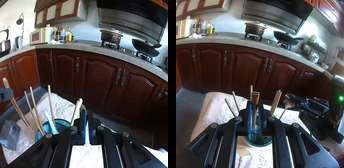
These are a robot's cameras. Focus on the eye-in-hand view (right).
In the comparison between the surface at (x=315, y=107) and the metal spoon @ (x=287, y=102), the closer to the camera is the surface at (x=315, y=107).
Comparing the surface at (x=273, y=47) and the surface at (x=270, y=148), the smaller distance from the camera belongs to the surface at (x=270, y=148).
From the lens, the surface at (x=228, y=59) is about 69 cm away.
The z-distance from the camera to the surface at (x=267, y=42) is 74 cm.
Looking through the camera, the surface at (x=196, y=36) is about 57 cm away.
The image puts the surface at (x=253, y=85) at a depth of 89 cm.
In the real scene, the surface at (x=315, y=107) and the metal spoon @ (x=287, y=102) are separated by 8 cm, point to point.
